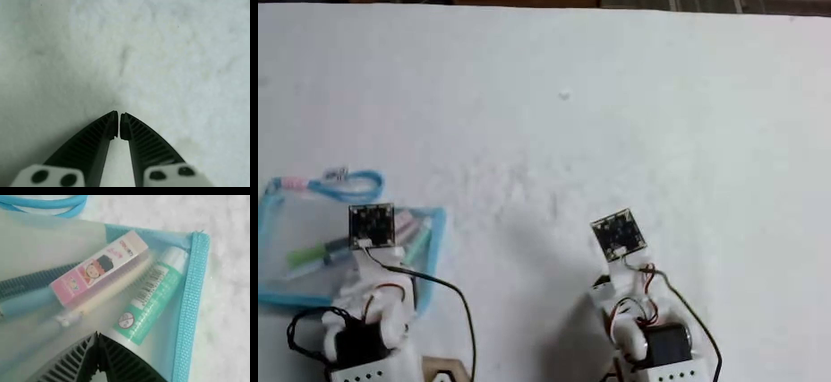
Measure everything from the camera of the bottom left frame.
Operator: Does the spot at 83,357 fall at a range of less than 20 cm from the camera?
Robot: yes
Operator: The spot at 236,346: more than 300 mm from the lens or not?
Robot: no
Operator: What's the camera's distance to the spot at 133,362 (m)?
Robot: 0.104
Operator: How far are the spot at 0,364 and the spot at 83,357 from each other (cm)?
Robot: 8.3
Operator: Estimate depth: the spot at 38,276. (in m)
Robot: 0.175
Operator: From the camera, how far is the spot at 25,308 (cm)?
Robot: 16.4
